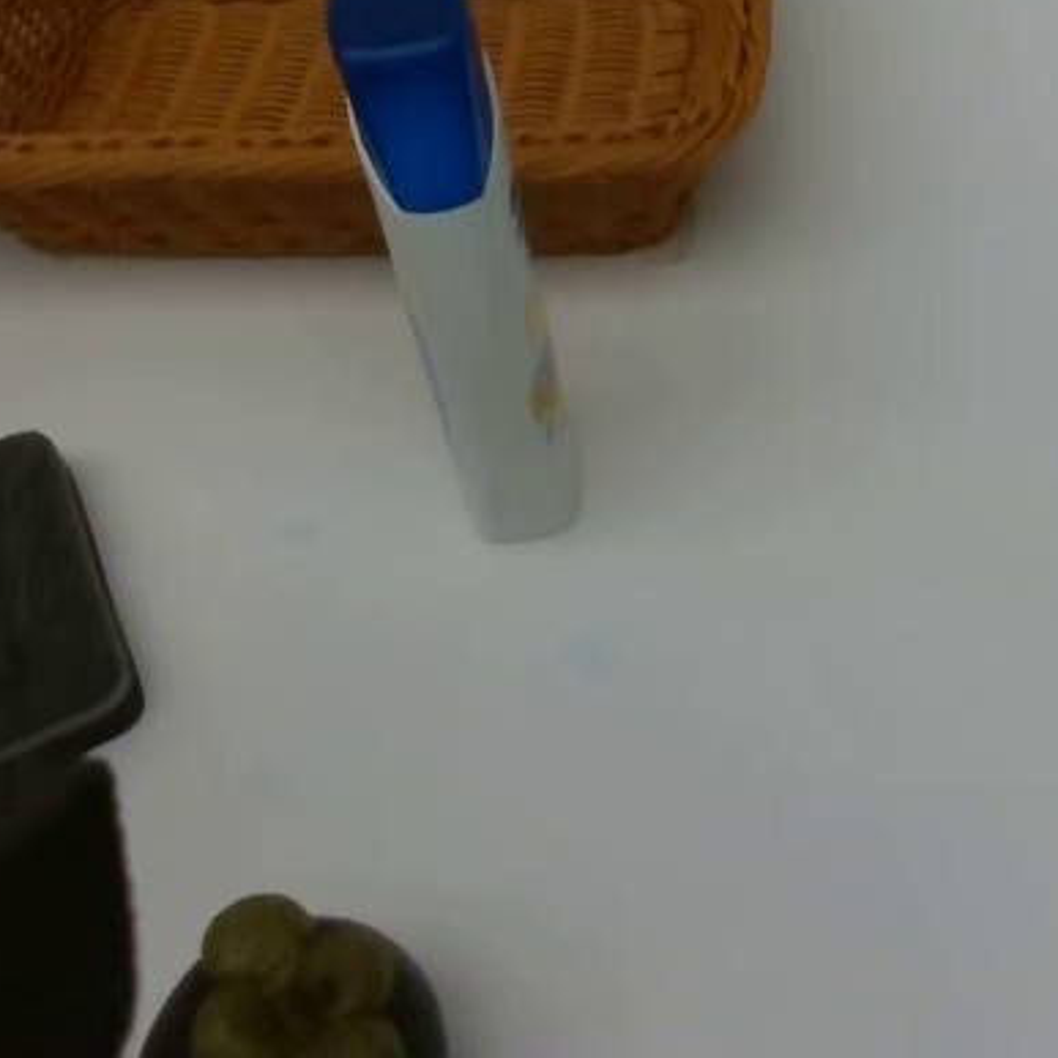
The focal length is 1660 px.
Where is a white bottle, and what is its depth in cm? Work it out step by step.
Position in the image: (460, 266)
Edge pixels: (392, 261), (524, 228)
Size in the image = √((524 − 392)² + (261 − 228)²) = 136 px
Real size ≈ 3.2 cm
Depth = focal length × real size / size in the image = 1660 × 3.2 / 136 = 39.1 cm
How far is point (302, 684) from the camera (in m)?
0.442
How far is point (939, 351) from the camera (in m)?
0.508
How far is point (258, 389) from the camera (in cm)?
51.5
